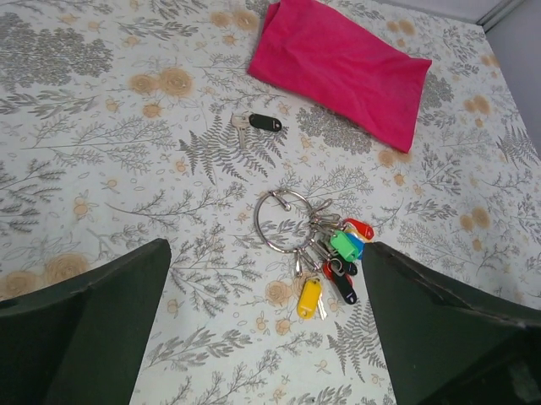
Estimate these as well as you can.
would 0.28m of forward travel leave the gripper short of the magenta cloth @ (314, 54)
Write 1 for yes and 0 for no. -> 1
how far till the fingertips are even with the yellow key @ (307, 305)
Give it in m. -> 0.079m
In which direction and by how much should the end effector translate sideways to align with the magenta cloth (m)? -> right 0.070m
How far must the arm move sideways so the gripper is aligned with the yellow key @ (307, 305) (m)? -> right 0.045m
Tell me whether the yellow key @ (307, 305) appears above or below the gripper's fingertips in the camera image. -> below
